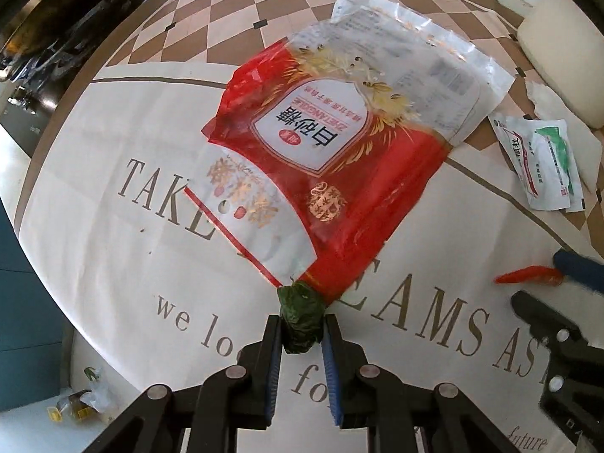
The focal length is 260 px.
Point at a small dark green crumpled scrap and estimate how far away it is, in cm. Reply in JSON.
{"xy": [300, 321], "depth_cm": 11.3}
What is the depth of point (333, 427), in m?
0.119
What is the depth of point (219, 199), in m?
0.138
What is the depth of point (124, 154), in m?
0.151
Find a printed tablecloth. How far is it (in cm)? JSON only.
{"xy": [100, 243], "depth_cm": 14.5}
